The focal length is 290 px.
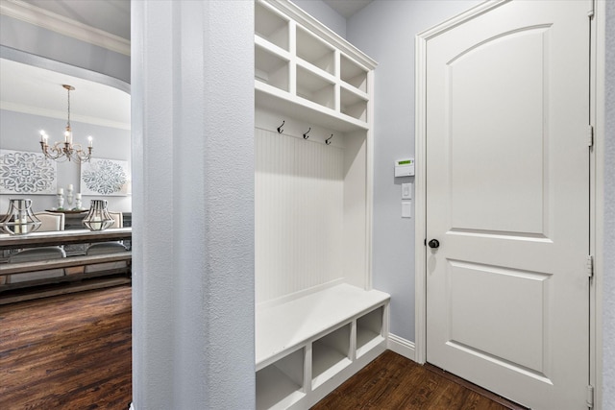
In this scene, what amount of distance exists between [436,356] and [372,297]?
21.5 inches

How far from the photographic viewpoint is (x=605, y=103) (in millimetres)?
381

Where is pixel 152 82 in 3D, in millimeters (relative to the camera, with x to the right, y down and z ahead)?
(-632, -501, 1166)

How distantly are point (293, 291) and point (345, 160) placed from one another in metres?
1.14

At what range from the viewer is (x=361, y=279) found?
2.30 meters

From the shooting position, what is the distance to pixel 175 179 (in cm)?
121

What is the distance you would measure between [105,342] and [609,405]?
2964 millimetres

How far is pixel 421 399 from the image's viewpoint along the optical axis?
1634 millimetres

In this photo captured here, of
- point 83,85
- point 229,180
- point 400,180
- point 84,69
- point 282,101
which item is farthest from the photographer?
point 83,85

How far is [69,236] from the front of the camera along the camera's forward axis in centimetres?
327

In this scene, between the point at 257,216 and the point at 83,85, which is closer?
the point at 257,216

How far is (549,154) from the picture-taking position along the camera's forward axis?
149cm

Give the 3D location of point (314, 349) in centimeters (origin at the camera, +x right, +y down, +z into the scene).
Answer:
(5, 103, 205)

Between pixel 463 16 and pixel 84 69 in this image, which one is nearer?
pixel 463 16

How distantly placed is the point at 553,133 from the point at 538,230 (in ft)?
1.66

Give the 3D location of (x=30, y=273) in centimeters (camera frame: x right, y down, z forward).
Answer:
(-340, 84, 351)

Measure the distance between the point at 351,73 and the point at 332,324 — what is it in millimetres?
1844

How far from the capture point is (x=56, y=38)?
2.34 metres

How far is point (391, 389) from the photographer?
1.72 meters

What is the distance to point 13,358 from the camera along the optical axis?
6.83 ft

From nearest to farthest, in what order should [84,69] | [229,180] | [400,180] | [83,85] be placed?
1. [229,180]
2. [400,180]
3. [84,69]
4. [83,85]

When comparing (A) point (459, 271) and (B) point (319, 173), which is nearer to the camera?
(A) point (459, 271)

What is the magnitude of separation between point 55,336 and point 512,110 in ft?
12.3
